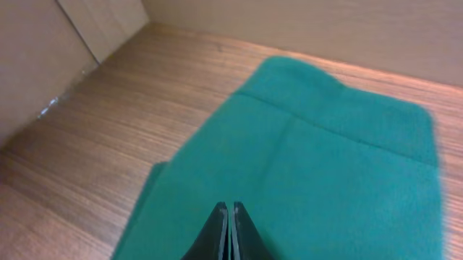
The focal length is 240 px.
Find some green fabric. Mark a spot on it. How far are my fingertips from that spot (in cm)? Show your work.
Where the fingertips would meet: pixel (229, 213), depth ≈ 9.5 cm
Green fabric: pixel (312, 149), depth ≈ 14.9 cm
Ahead = object depth - fingertip depth = 14.9 - 9.5 = 5.4 cm
Right of the fingertips ≈ 5.3 cm
Down from the fingertips ≈ -2.2 cm
Distance = √(ahead² + right² + down²) = √(5.4² + 5.3² + (-2.2)²) = 7.9 cm
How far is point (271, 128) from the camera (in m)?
0.156
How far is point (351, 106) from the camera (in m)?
0.162
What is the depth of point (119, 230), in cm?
18.8
